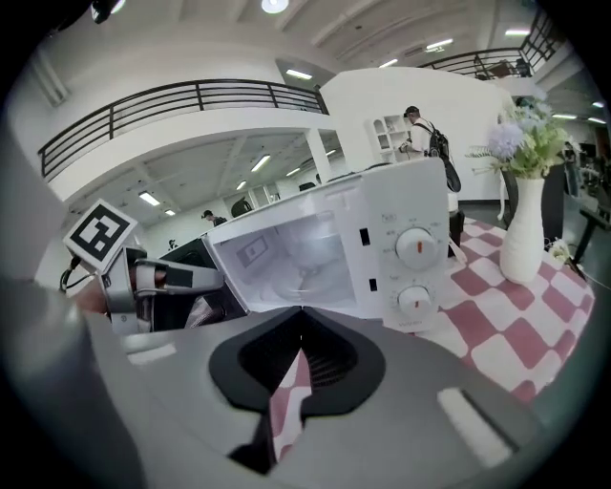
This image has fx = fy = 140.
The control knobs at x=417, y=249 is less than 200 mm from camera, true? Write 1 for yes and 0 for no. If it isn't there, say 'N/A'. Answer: 1
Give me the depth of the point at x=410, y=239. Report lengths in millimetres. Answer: About 111 mm
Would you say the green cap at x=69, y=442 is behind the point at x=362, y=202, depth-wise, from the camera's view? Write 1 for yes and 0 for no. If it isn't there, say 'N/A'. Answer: N/A
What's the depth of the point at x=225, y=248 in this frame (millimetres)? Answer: About 321 mm
